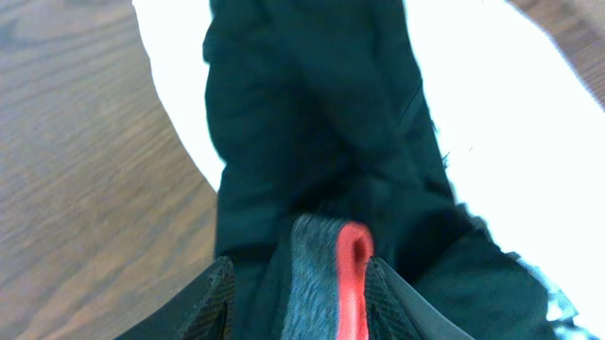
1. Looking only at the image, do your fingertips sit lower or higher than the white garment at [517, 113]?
Lower.
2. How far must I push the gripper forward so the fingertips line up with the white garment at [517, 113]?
Roughly 16 centimeters.
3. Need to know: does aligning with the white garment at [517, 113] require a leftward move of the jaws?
No.
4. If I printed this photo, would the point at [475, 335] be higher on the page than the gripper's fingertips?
No.
